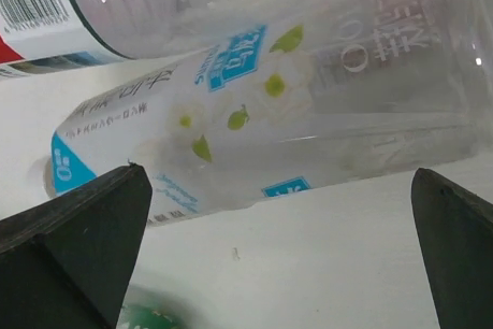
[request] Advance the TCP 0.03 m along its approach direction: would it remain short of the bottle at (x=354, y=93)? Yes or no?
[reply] No.
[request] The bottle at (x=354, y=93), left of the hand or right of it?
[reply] right
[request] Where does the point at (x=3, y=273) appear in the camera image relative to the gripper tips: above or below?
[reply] Below.
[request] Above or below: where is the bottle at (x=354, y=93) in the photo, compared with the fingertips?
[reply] Above.
